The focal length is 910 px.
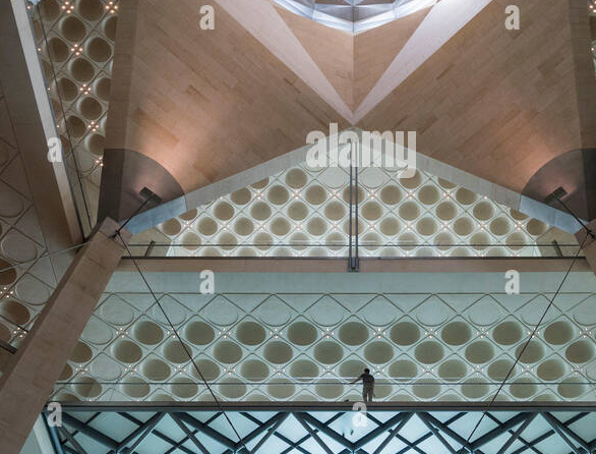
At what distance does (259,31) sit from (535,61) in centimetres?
619

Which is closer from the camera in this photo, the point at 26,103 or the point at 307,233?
the point at 26,103

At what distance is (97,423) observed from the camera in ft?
72.7

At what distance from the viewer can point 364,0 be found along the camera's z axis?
2339 centimetres

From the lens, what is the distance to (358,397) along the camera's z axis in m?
21.2

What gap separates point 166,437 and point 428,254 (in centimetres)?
808

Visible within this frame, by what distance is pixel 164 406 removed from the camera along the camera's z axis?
1997 centimetres

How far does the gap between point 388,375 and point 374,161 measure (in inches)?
216

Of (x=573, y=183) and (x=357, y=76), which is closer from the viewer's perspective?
(x=573, y=183)

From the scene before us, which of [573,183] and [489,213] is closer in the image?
[573,183]

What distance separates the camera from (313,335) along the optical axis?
2188 cm

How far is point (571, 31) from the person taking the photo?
59.3ft

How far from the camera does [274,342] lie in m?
22.2

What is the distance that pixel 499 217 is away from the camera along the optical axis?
68.3 ft

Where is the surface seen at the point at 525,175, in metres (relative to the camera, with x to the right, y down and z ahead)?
(4.67, -1.05, 18.43)

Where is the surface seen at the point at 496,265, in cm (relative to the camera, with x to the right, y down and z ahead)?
(441, 84, 2001)

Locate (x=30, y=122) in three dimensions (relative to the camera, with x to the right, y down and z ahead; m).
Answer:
(-5.13, -2.02, 17.94)

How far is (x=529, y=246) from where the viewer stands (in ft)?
65.7

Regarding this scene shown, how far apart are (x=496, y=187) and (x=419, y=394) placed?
193 inches

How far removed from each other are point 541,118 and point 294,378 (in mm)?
8993

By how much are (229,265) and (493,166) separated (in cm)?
622
